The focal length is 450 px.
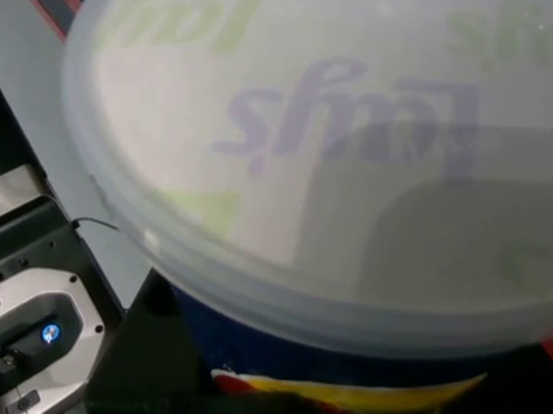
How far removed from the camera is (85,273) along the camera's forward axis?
1.466 feet

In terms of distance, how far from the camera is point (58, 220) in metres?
0.480

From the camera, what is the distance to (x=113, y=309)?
1.423 feet

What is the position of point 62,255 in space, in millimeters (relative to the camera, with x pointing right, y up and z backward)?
(-220, -50, -457)

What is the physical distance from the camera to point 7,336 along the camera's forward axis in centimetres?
42.7

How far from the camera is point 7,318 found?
1.412 feet

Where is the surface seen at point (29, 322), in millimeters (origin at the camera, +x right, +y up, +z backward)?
(-239, -112, -431)

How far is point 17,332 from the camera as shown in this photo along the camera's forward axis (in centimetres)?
42.9

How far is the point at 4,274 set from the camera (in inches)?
17.81

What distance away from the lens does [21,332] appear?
43.0cm

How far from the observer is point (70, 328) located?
42.7 centimetres
